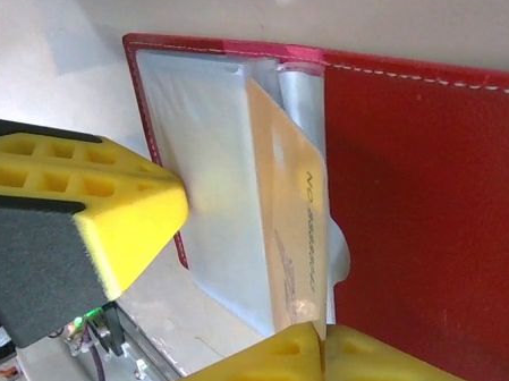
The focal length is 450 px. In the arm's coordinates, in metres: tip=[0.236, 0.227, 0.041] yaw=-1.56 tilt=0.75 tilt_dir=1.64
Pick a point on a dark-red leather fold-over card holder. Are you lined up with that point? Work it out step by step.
Dark-red leather fold-over card holder: pixel (444, 223)
Spot straight below the gripper: (393, 290)
Offset right in the picture ≈ 0.010 m
Offset up in the picture ≈ 0.024 m
Picture right, in the arm's axes = (cos(yaw), sin(yaw)) = (cos(-1.56), sin(-1.56)) = (0.011, -1.000)
Picture up, in the arm's axes = (-sin(yaw), cos(yaw)) = (1.000, 0.011)
Move = offset right × picture right + offset up × picture up = 0.010 × (0.011, -1.000) + 0.024 × (1.000, 0.011) = (0.024, -0.010) m
New position = tip + move = (0.236, 0.227) + (0.024, -0.010) = (0.260, 0.217) m
Distance to move = √(0.024² + (-0.010)²) = 0.026 m
Lined up (within 0.02 m)? 0.026 ≥ 0.02, so no
